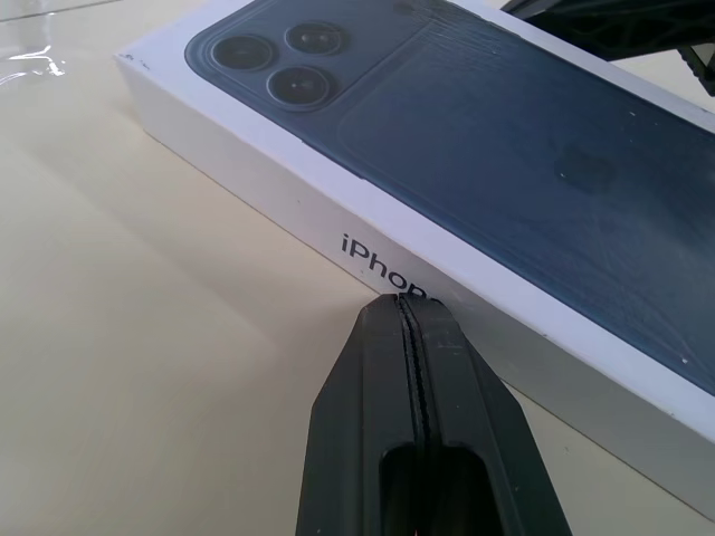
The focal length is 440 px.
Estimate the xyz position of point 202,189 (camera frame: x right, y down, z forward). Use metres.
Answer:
(-0.042, -0.022, 0.118)

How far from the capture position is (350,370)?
7.0cm

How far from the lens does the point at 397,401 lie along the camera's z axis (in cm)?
6.2

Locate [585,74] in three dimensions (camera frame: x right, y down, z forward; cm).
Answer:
(6.3, -5.4, 12.1)

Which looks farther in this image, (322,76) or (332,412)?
(322,76)

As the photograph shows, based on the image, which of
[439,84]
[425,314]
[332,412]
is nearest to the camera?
[332,412]

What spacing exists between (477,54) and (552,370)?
0.085m

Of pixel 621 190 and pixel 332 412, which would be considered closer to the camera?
pixel 332 412

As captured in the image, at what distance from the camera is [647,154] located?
107 mm

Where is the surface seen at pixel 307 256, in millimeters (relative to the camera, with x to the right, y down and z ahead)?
(-13, -3, 111)

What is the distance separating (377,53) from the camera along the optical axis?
0.114 m

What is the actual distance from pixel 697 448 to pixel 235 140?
0.109 meters

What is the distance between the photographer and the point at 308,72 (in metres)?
0.108

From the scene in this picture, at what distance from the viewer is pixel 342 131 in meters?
0.099

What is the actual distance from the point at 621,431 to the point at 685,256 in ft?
0.130

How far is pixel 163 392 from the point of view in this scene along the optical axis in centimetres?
9.2

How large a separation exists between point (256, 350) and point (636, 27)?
0.134 meters

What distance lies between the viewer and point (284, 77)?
106 mm

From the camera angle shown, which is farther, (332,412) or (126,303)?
(126,303)

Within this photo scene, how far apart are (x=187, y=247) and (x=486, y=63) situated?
0.303 feet

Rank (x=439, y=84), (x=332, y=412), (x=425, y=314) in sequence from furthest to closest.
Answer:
(x=439, y=84)
(x=425, y=314)
(x=332, y=412)

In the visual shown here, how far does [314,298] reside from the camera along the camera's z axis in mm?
105

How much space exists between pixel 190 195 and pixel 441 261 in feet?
0.234
